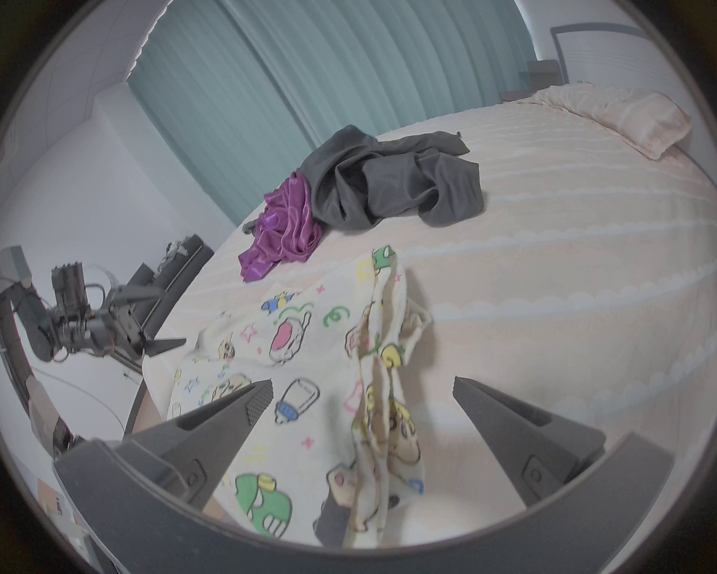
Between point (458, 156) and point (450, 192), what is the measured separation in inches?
8.99

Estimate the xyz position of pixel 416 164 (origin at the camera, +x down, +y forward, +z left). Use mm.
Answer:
(-170, 234, -81)

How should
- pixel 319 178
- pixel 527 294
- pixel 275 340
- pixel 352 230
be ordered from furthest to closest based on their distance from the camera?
pixel 352 230 → pixel 319 178 → pixel 275 340 → pixel 527 294

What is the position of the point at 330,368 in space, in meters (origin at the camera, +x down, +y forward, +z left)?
(0.054, 0.123, 0.019)

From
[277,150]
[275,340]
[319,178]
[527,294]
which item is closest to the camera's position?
[527,294]

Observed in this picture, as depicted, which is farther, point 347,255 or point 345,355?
point 347,255

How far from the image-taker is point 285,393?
12.1 cm

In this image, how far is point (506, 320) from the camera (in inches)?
4.68

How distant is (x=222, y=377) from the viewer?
14.3 cm

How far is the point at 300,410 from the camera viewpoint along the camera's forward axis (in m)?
0.11

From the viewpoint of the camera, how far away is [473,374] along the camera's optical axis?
108 millimetres

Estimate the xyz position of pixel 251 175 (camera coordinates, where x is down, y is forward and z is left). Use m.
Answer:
(-1.107, 1.600, 1.049)

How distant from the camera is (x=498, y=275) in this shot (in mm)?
142

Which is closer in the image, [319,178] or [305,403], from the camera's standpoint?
[305,403]

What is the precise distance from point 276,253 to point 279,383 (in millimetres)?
245

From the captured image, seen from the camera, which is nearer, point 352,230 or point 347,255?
point 347,255

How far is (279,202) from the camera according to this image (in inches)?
12.79

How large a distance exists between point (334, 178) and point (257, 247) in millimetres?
202

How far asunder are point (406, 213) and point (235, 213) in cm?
246.8

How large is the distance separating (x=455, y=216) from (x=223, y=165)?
90.94 inches

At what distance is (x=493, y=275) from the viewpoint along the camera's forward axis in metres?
0.14

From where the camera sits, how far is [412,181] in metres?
0.23

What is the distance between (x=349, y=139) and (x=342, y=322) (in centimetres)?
35.6
